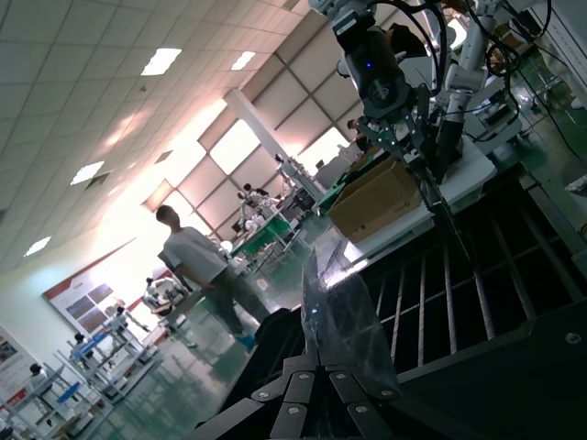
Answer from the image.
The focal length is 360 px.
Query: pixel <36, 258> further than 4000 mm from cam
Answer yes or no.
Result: yes
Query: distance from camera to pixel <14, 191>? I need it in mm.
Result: The depth is 5134 mm.
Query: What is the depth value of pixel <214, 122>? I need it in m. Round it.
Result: Pixel <214, 122> sits about 7.97 m away.
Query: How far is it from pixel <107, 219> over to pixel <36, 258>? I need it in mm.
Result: Just about 1531 mm.
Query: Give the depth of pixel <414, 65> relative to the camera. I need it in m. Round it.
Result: It's roughly 2.68 m from the lens.
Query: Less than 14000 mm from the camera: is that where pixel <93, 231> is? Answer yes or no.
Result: yes
